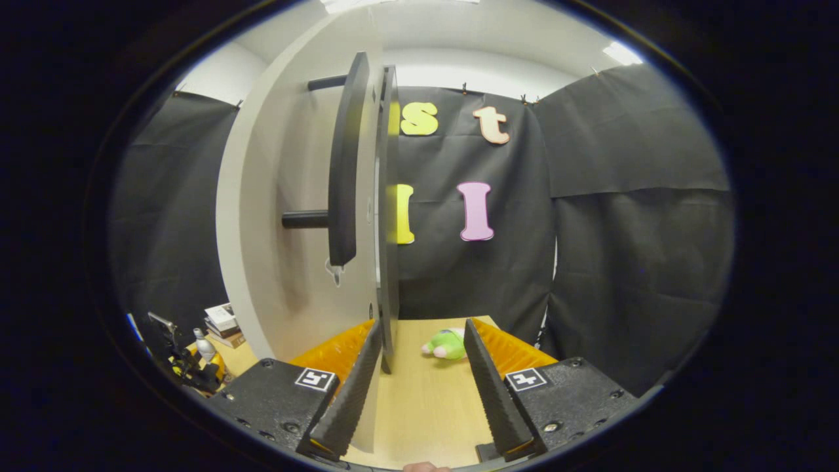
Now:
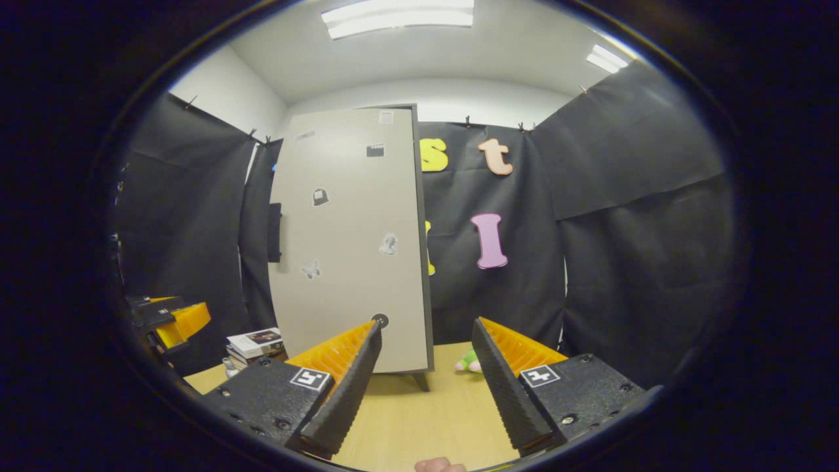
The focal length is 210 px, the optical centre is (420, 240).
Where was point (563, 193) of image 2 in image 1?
[562, 169]
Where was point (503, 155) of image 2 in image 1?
[500, 123]
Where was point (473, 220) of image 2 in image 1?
[459, 188]
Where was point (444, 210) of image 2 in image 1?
[428, 174]
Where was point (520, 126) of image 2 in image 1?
[523, 97]
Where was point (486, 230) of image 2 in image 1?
[472, 199]
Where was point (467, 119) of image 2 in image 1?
[463, 86]
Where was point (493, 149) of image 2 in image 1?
[490, 116]
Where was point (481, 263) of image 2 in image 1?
[464, 235]
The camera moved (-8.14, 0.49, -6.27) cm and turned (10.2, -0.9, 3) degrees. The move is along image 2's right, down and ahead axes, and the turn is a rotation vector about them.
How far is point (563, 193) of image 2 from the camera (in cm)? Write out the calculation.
In image 1: (562, 169)
Lens distortion: too large to triangulate
Depth by eye ~ 96.5 cm
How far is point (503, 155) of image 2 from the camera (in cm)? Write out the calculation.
In image 1: (500, 123)
Lens distortion: too large to triangulate
Depth by eye ~ 113.7 cm
